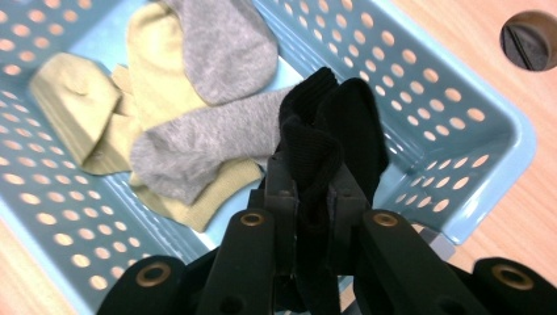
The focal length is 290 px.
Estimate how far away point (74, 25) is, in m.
0.23
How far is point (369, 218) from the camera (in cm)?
7.3
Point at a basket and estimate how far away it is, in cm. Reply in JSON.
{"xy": [461, 141], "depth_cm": 16.5}
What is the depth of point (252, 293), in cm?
5.0
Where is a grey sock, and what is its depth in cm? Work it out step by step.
Location: (230, 47)
Endpoints: (184, 55), (270, 30)
Span in pixels = sqrt((270 - 184)^2 + (55 - 30)^2) = 90 px
Actual span ≈ 6.9 cm
Distance from the camera = focal length * actual span / span in pixels = 290 * 6.9 / 90 = 22.2 cm
